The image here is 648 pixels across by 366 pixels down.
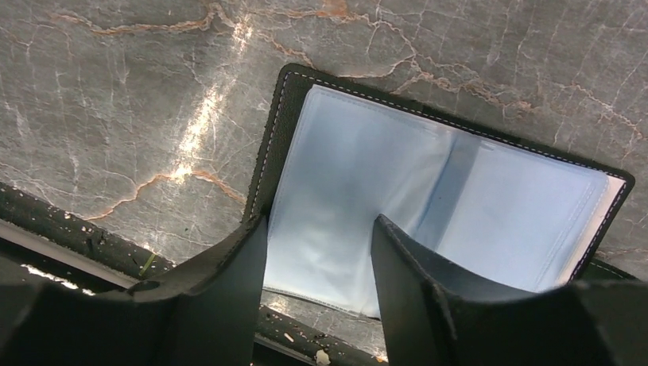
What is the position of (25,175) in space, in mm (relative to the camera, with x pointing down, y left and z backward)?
(-3, 133, -151)

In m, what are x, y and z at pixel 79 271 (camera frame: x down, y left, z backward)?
(0.044, 0.123, -0.171)

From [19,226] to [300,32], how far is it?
16.3 centimetres

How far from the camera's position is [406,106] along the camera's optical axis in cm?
13.9

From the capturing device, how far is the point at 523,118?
0.143 meters

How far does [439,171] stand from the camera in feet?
0.466

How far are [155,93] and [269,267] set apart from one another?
3.51 inches

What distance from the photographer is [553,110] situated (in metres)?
0.142

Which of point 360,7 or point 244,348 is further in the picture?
point 360,7

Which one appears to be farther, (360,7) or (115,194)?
(115,194)

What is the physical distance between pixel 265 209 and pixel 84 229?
0.298ft

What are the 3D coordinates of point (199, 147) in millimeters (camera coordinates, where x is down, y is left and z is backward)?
(-15, 53, -147)

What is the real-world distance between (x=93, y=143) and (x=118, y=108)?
0.066 feet

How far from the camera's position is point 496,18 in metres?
0.131

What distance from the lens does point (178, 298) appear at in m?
0.059

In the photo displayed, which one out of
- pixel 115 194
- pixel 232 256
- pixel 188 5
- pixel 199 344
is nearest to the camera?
pixel 199 344

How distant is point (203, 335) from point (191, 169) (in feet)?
0.319

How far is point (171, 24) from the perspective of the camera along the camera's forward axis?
13.2 cm

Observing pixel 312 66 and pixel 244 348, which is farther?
pixel 312 66

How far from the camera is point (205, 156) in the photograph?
148mm

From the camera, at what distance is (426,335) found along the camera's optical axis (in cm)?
6.9

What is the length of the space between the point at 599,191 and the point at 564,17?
0.247 ft

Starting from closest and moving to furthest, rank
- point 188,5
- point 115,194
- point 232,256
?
point 232,256 < point 188,5 < point 115,194
